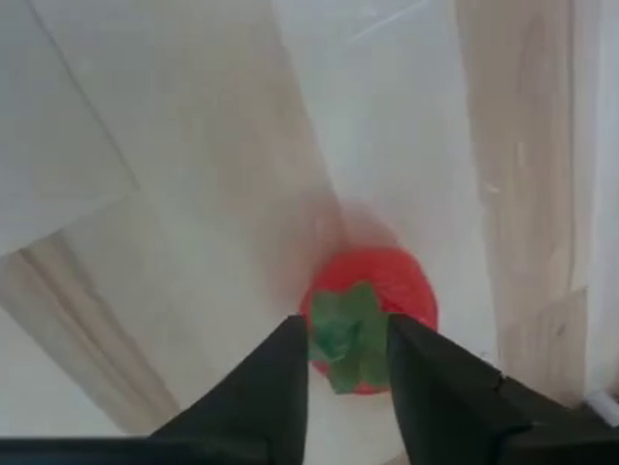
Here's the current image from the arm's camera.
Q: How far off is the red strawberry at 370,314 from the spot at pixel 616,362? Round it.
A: 0.18 metres
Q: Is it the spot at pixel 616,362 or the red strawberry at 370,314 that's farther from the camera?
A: The spot at pixel 616,362
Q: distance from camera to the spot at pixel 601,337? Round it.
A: 0.22 metres
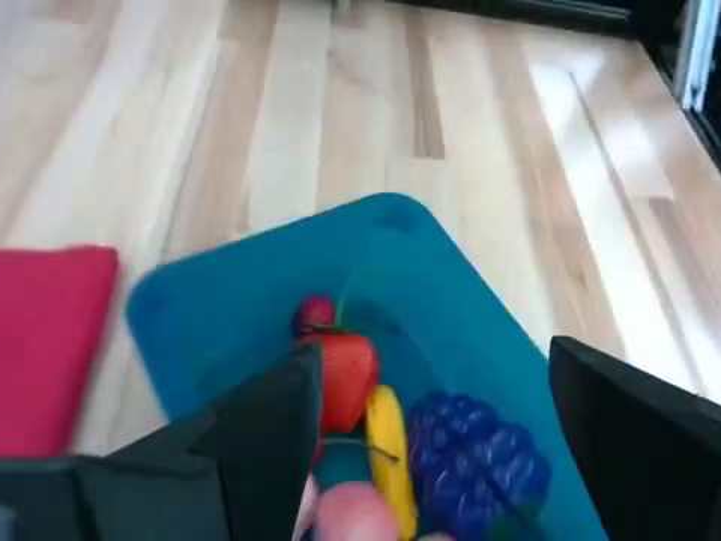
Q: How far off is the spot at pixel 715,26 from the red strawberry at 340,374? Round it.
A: 0.48 metres
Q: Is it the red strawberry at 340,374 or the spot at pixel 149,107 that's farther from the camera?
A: The spot at pixel 149,107
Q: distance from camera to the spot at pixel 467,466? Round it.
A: 0.18 metres
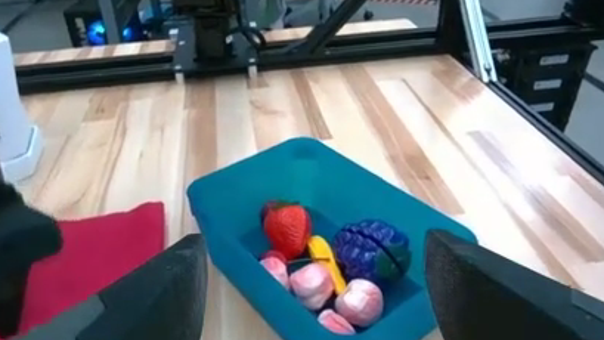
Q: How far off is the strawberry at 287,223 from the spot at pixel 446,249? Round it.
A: 0.29 metres
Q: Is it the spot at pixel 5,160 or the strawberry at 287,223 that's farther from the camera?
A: The spot at pixel 5,160
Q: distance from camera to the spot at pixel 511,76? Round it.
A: 0.80 metres
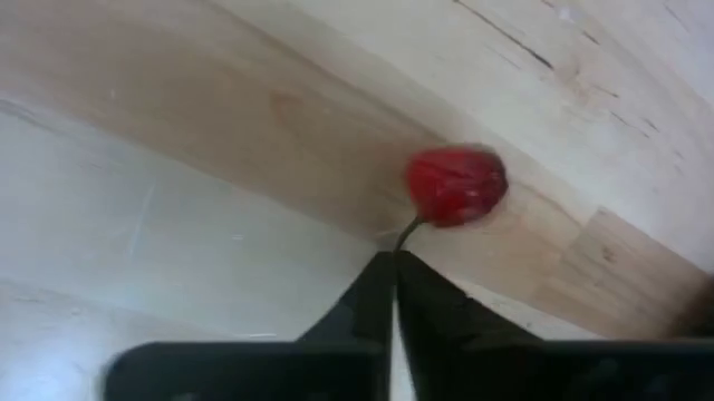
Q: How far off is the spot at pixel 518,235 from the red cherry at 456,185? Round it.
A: 0.04 metres
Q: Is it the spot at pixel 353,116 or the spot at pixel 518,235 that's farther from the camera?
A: The spot at pixel 518,235
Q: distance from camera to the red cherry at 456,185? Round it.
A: 0.10 metres
